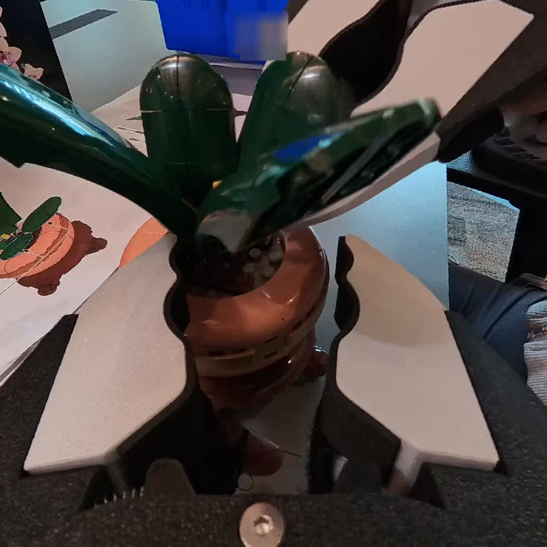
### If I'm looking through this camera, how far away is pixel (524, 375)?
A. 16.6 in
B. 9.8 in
B

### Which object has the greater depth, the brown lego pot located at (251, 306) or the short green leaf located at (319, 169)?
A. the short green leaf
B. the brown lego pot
B

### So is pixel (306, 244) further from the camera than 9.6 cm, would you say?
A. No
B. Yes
B

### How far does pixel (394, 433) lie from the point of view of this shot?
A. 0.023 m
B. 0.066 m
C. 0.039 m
B

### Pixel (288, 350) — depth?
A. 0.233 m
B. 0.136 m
B

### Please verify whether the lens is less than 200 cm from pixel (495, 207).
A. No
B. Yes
B

